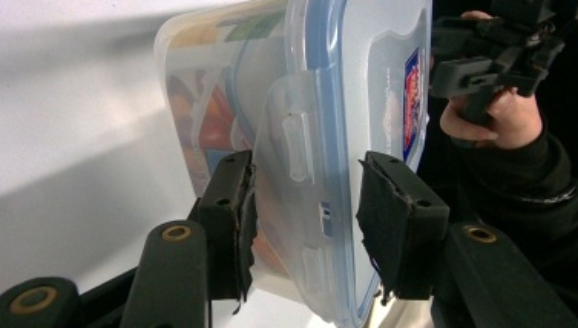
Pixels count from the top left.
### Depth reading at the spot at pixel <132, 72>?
14.6 cm.

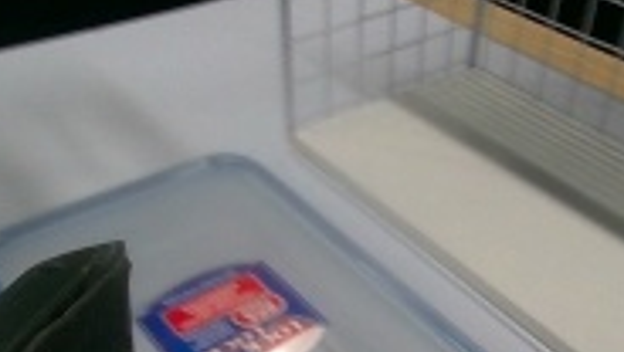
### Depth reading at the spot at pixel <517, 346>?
32.1 cm.

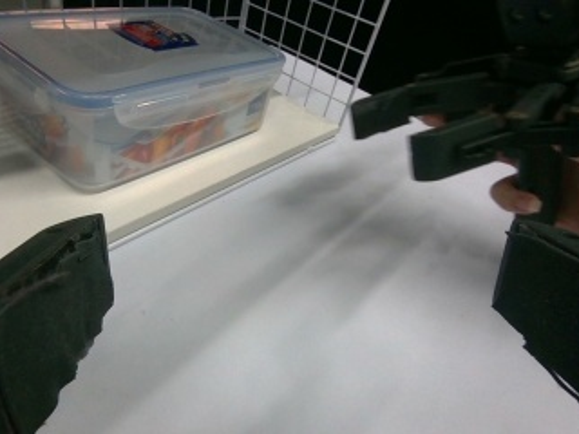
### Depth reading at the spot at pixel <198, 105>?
25.7 cm.

